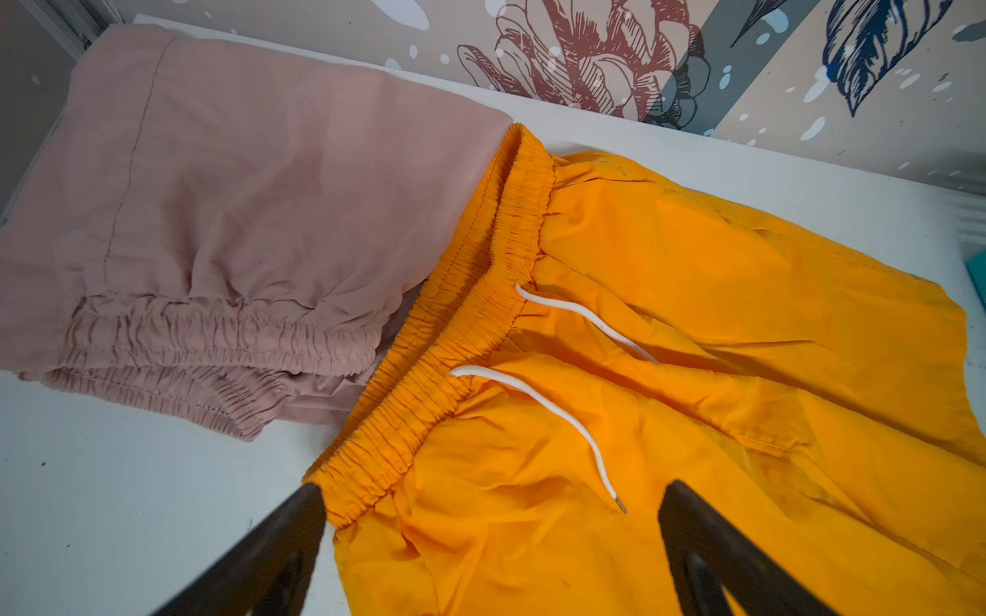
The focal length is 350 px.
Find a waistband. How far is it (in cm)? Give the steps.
Pixel: (467, 306)
Endpoints: (335, 525), (551, 158)
Size in pixels = √((551 - 335)² + (525 - 158)²) = 426 px
Physical size ≈ 29.5 cm
Depth = focal length × physical size / size in pixels = 350 × 29.5 / 426 = 24.2 cm
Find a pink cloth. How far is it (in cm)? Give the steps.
Pixel: (248, 191)
Endpoints: (190, 419), (289, 54)
Size in pixels = √((289 - 190)² + (419 - 54)²) = 378 px
Physical size ≈ 26.2 cm
Depth = focal length × physical size / size in pixels = 350 × 26.2 / 378 = 24.3 cm
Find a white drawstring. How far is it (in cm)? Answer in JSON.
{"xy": [470, 370], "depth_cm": 23.1}
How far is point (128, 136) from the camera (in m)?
0.222
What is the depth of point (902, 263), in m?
0.400
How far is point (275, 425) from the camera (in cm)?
23.5
